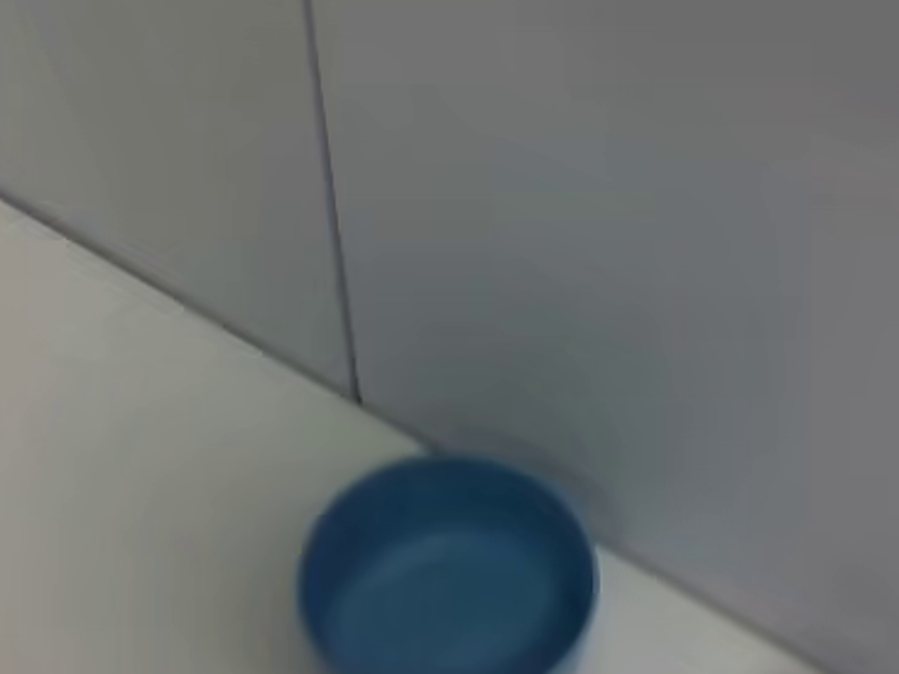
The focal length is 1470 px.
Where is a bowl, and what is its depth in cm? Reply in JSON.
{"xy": [451, 584], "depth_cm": 61.4}
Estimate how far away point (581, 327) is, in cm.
53.0
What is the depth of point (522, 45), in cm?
45.1
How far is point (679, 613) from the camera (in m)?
0.618
